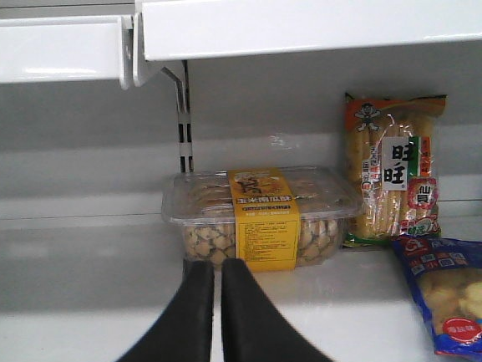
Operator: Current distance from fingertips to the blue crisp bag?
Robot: 40.8 centimetres
